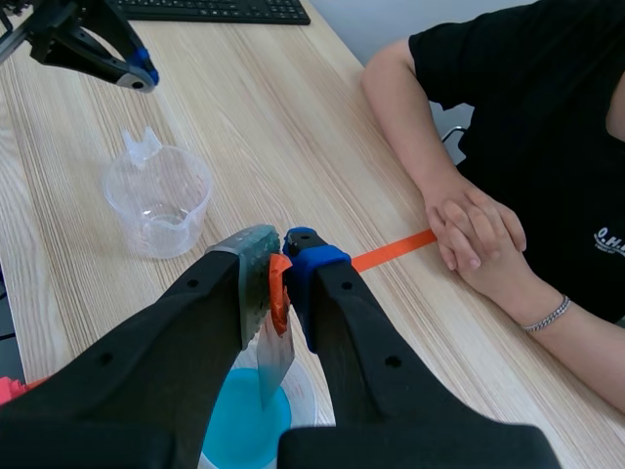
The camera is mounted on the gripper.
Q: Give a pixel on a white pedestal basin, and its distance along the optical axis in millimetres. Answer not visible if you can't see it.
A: not visible
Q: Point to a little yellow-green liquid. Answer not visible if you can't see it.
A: not visible
